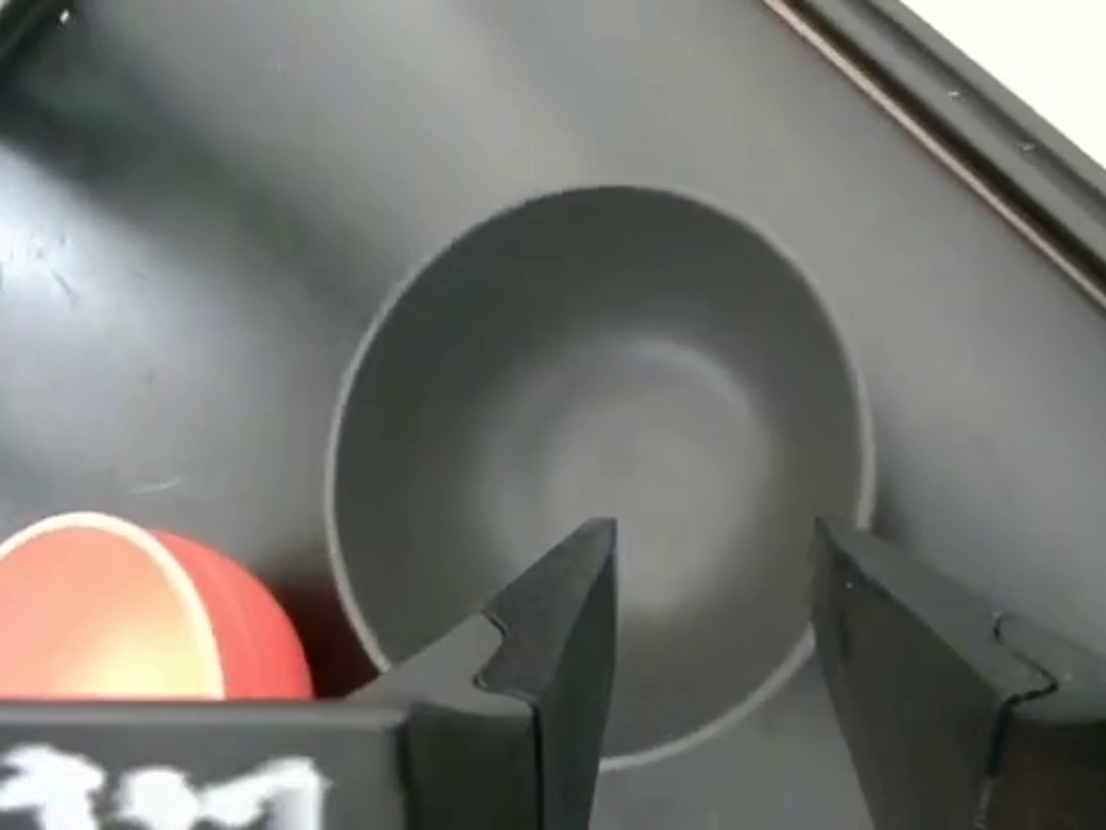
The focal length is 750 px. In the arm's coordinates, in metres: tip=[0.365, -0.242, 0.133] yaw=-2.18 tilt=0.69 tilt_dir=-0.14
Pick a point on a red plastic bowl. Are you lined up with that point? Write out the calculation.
Red plastic bowl: pixel (107, 612)
Spot straight below the gripper: (828, 577)
Gap right in the image: about -0.264 m
Gap up in the image: about -0.011 m
Image right, in the arm's axes = (cos(yaw), sin(yaw)) = (cos(-2.18), sin(-2.18)) = (-0.572, -0.820)
Image up, in the arm's axes = (-sin(yaw), cos(yaw)) = (0.820, -0.572)
Move = gap right * image right + gap up * image up = -0.264 * (-0.572, -0.820) + (-0.011) * (0.820, -0.572) = (0.142, 0.223) m
New position = tip + move = (0.365, -0.242) + (0.142, 0.223) = (0.507, -0.019) m
Distance to move = sqrt(0.142^2 + 0.223^2) = 0.264 m
Lined up (within 0.02 m)? 0.264 >= 0.02, so no
